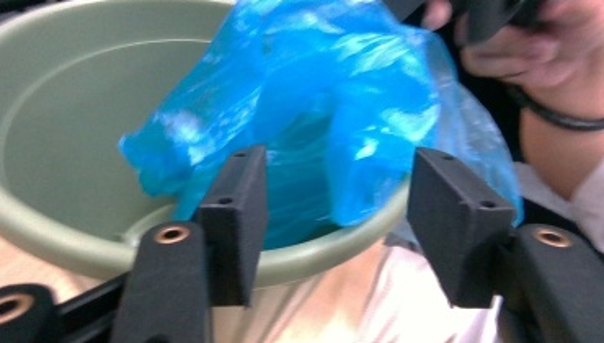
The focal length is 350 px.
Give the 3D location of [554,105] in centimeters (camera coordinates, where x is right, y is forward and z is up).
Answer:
(21.4, 29.4, 5.6)

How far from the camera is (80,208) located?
0.721 ft

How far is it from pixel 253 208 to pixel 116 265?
0.044m

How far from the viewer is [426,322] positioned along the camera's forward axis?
0.337 metres

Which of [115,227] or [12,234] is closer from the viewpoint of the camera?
[12,234]

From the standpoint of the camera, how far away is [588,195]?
0.355 m

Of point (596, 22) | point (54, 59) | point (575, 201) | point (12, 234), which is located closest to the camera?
point (12, 234)

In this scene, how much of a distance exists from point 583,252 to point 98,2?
24.7 cm

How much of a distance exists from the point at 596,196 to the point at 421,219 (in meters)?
0.367

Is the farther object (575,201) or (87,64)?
(575,201)

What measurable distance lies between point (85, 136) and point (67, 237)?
13.4 centimetres

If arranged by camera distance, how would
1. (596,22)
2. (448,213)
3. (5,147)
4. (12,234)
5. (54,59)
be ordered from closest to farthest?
(448,213), (12,234), (5,147), (54,59), (596,22)

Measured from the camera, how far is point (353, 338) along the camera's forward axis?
304mm

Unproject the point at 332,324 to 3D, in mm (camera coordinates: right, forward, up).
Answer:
(26, 308, -132)

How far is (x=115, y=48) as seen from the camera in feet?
0.726

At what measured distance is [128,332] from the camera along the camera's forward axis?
0.166 feet

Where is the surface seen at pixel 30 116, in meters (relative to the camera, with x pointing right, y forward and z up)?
(-0.143, 0.185, 0.029)

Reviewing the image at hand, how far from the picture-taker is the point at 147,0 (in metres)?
0.216

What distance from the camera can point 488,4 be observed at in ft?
0.552

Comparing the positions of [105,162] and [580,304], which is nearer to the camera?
[580,304]

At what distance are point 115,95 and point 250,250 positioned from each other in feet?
0.631

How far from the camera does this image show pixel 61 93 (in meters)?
0.202
